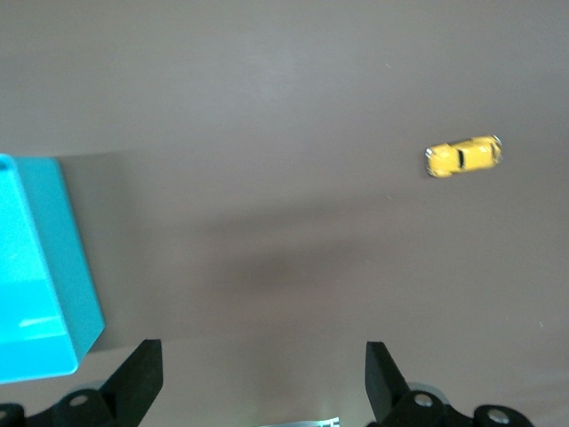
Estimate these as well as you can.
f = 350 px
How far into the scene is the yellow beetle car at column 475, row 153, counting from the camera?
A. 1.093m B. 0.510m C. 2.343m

B

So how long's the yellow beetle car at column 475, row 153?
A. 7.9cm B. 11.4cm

B

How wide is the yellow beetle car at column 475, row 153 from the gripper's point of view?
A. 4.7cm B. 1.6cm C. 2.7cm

A

